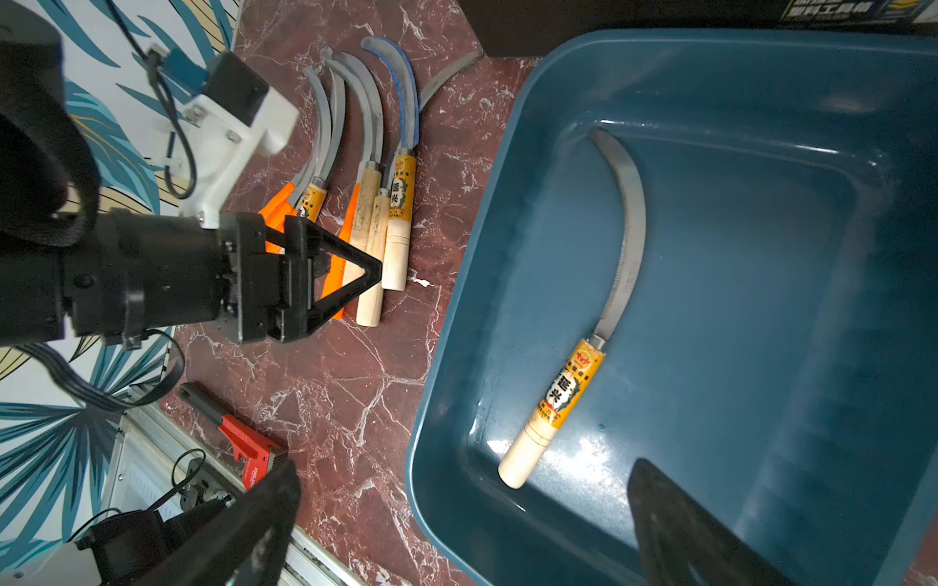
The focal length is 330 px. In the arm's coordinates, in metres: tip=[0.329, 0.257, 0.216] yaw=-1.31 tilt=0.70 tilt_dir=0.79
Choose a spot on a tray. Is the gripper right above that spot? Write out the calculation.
Tray: pixel (762, 253)
Where the gripper would land: (551, 386)
Error right in the image ≈ 0.143 m
Error up in the image ≈ 0.090 m
Image right, in the arm's axes = (cos(yaw), sin(yaw)) = (cos(-1.31), sin(-1.31)) = (0.258, -0.966)
Image up, in the arm's axes = (-sin(yaw), cos(yaw)) = (0.966, 0.258)
Move = error right · image right + error up · image up = 0.143 · (0.258, -0.966) + 0.090 · (0.966, 0.258) = (0.124, -0.115) m
Target = tip + move = (0.329, 0.257) + (0.124, -0.115) = (0.453, 0.142) m
Length of the move = √(0.124² + (-0.115)²) = 0.169 m
Lined up (within 0.02 m)? 0.169 ≥ 0.02, so no
